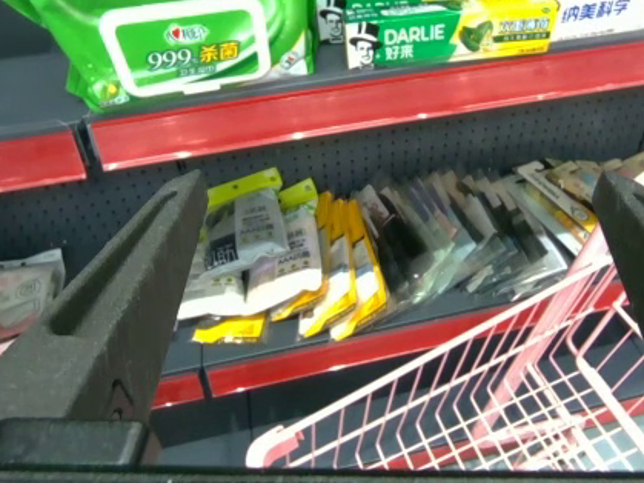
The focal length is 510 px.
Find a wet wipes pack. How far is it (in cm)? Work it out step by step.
Pixel: (185, 20)
Endpoints: (58, 40), (316, 1)
Apparent size = √((316 - 58)² + (40 - 1)²) = 261 px
True size ≈ 18.7 cm
Distance from the camera = focal length × true size / apparent size = 510 × 18.7 / 261 = 36.5 cm
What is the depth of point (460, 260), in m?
0.761
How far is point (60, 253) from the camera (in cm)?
81.5
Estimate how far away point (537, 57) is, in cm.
44.7
